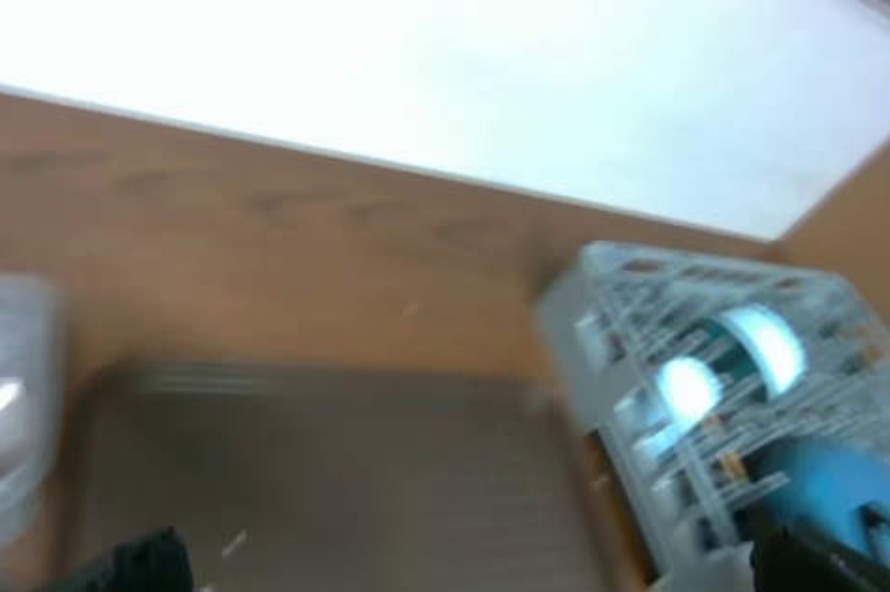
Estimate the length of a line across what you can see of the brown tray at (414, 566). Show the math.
Real size ~ 39.1 cm
Edges: (74, 520), (589, 520)
Size in pixels = 589 - 74 = 515 px
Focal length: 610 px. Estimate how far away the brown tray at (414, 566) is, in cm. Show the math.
Distance = focal length * real size / size in pixels = 610 * 39.1 / 515 = 46.3 cm
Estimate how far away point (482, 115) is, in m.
0.699
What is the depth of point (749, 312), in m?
0.650
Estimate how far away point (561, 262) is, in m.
0.757
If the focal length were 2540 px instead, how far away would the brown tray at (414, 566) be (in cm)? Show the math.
Distance = focal length * real size / size in pixels = 2540 * 39.1 / 515 = 192.8 cm
